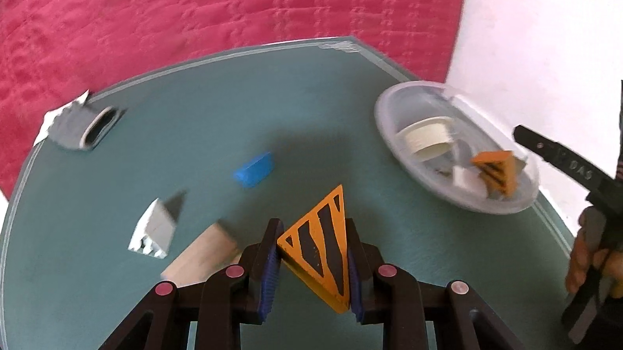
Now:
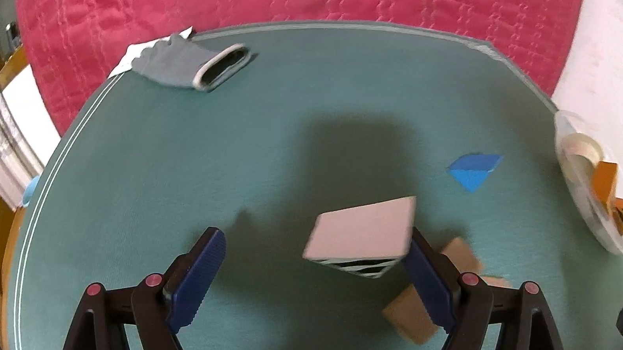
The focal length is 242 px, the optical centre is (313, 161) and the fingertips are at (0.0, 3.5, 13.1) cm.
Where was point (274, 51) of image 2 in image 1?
[139, 103]
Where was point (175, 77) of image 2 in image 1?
[72, 141]
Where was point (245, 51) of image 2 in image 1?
[115, 111]
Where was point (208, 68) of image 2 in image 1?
[89, 132]
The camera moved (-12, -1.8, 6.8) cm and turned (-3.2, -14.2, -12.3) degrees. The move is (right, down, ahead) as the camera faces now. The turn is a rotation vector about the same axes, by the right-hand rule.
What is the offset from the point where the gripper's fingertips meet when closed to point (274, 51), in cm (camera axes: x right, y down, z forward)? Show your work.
Match in image 1: (139, 103)
Lens distortion: too large to triangulate
Depth ≈ 28.8 cm
Right of the camera ≈ -5.1 cm
Down from the camera ≈ -14.4 cm
Offset = (right, down, depth) - fingertips = (-5.1, -14.4, 28.8) - (0.0, 3.5, 13.1) = (-5.1, -17.9, 15.7) cm
Between the fingers? no
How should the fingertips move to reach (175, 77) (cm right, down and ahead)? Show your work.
Match in image 1: (72, 141)
Lens distortion: too large to triangulate
Depth ≈ 22.6 cm
Right of the camera ≈ -15.4 cm
Down from the camera ≈ -9.4 cm
Offset = (right, down, depth) - fingertips = (-15.4, -9.4, 22.6) - (0.0, 3.5, 13.1) = (-15.4, -12.9, 9.5) cm
Between the fingers? no
